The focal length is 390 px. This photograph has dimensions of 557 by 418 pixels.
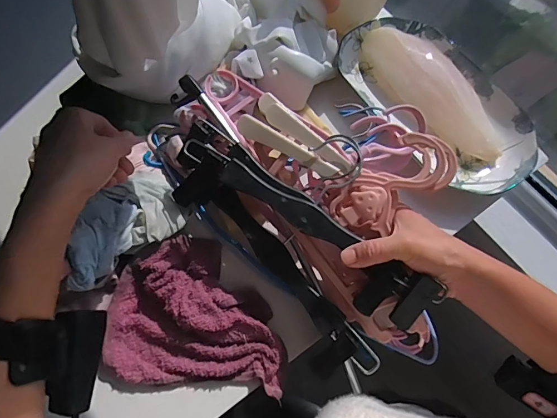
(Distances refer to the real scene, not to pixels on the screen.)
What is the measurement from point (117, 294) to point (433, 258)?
12.44 inches

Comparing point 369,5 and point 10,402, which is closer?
point 10,402

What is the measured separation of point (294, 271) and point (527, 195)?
51.6 cm

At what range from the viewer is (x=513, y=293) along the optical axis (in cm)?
32.1

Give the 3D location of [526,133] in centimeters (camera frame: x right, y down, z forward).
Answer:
(32.1, -9.8, 50.5)

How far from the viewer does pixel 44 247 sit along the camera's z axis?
260 mm

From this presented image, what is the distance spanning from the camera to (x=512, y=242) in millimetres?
675

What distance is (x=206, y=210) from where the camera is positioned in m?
0.449

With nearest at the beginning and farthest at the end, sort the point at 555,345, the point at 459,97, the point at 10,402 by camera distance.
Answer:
the point at 10,402
the point at 555,345
the point at 459,97

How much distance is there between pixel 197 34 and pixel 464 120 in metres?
0.348

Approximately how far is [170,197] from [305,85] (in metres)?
0.215

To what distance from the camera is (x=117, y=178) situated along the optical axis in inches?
14.25

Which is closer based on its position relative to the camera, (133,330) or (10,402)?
(10,402)

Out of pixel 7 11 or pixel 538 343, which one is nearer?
pixel 538 343

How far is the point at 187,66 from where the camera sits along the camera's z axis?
0.460 m

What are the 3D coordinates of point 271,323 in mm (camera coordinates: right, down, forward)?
(-8, 123, 420)

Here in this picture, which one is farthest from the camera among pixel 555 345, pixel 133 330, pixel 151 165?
pixel 151 165

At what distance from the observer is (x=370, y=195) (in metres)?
0.368

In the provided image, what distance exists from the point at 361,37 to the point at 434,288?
38.9 cm

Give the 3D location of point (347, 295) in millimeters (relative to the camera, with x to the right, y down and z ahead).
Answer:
(68, 86, 386)

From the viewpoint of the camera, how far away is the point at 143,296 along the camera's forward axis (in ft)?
1.350

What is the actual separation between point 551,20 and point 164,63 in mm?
693

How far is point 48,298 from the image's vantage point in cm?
25.4
